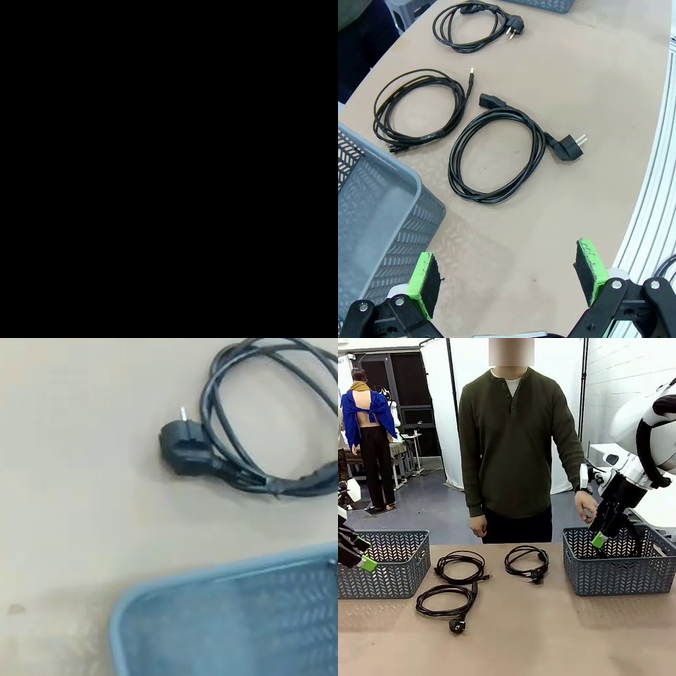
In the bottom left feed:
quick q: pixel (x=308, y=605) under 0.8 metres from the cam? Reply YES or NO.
YES
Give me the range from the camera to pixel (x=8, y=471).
0.353 metres
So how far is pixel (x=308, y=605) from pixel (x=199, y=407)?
0.186 metres
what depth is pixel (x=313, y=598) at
0.375 metres
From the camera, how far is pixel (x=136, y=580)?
0.350 metres
